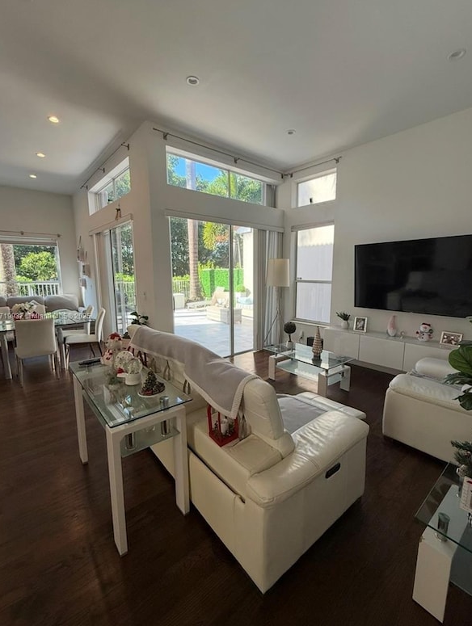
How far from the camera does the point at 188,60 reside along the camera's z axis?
243 centimetres

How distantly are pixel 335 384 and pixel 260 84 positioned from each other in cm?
345

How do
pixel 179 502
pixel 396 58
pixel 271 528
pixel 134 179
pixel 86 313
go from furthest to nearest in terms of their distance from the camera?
pixel 86 313, pixel 134 179, pixel 396 58, pixel 179 502, pixel 271 528

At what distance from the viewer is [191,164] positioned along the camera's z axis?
4.11m

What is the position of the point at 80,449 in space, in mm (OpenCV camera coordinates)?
(-1182, 1045, 2103)

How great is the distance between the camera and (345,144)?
13.3 feet

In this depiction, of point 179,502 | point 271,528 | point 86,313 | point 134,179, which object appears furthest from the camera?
point 86,313

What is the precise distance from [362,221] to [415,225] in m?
0.74

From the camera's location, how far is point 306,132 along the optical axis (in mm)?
3687

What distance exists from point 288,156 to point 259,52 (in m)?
2.27

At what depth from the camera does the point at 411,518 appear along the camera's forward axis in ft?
5.13

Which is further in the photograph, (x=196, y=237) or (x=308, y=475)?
(x=196, y=237)

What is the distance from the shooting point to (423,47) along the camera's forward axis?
2246mm

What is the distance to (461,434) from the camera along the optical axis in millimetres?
1879

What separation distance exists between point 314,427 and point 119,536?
3.86 ft

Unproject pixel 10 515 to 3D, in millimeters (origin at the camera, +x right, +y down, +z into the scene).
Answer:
(-1349, 1222, 1664)

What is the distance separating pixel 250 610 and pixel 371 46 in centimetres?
380

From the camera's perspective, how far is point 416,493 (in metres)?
1.74

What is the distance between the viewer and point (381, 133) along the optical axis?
3669 millimetres

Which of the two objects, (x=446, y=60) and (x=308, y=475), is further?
(x=446, y=60)

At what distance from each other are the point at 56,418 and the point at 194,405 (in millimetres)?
1860

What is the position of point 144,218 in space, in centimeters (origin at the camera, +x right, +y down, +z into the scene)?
(-121, -125, 367)

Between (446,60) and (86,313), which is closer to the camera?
(446,60)
